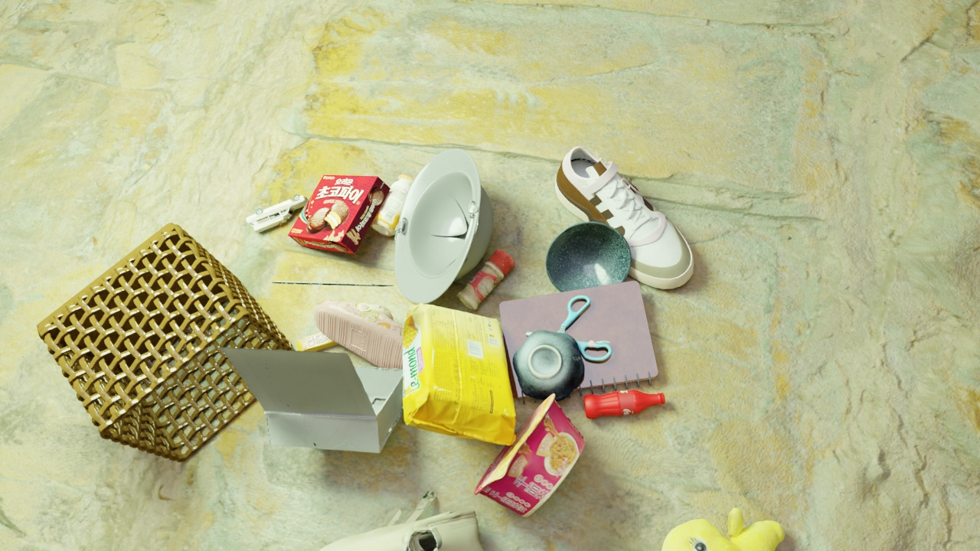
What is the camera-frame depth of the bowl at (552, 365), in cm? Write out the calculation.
Edges: (512, 365), (584, 365)
Physical span across the line of sight ≈ 10.7 cm
Apparent span = 584 - 512 = 72 px
Focal length ≈ 700 px
Distance from the camera = focal length * physical span / apparent span = 700 * 10.7 / 72 = 104.0 cm
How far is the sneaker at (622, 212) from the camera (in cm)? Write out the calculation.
Edges: (563, 157), (684, 284)
Physical span across the line of sight ≈ 28.5 cm
Apparent span = sqrt((684 - 563)^2 + (284 - 157)^2) = 175 px
Distance from the camera = focal length * physical span / apparent span = 700 * 28.5 / 175 = 114.0 cm
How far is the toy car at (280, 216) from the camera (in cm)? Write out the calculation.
Edges: (246, 222), (306, 198)
Physical span across the line of sight ≈ 11.8 cm
Apparent span = sqrt((306 - 246)^2 + (222 - 198)^2) = 65 px
Distance from the camera = focal length * physical span / apparent span = 700 * 11.8 / 65 = 127.1 cm
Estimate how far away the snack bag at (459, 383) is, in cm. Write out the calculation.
Edges: (458, 310), (458, 437)
Physical span across the line of sight ≈ 18.4 cm
Apparent span = 437 - 310 = 127 px
Distance from the camera = focal length * physical span / apparent span = 700 * 18.4 / 127 = 101.4 cm
